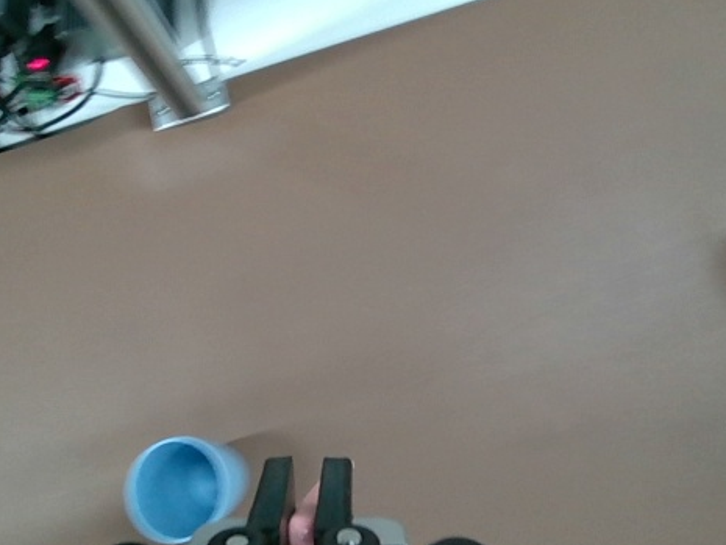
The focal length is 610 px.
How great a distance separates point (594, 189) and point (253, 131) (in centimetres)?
35.5

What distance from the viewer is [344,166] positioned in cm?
62.7

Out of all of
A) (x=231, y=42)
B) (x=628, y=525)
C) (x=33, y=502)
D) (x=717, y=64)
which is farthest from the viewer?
(x=231, y=42)

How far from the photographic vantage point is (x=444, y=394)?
563 millimetres

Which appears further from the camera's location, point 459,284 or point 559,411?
point 459,284

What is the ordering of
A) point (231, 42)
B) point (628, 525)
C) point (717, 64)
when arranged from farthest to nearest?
point (231, 42) > point (717, 64) > point (628, 525)

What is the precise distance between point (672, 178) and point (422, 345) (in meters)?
0.294

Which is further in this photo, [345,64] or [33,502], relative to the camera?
[345,64]

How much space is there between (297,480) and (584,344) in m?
0.293

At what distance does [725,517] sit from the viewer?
51.6 centimetres

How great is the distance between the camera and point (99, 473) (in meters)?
0.572

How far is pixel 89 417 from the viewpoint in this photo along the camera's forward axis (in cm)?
58.7

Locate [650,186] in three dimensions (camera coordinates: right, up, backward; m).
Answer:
(0.280, 0.084, -0.593)

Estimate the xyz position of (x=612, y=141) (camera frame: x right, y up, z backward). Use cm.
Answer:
(24.9, 13.1, -60.8)

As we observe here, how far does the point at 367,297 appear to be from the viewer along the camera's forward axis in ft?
1.941

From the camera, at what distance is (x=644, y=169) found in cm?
59.8

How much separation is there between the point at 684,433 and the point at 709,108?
0.320 metres

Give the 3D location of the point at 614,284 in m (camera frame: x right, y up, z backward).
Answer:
(0.236, -0.012, -0.573)

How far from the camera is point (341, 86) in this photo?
65.1 cm

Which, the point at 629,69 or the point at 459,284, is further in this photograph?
the point at 629,69

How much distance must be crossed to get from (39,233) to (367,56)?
0.404 m

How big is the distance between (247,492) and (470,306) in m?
0.269

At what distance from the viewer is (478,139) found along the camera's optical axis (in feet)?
2.038
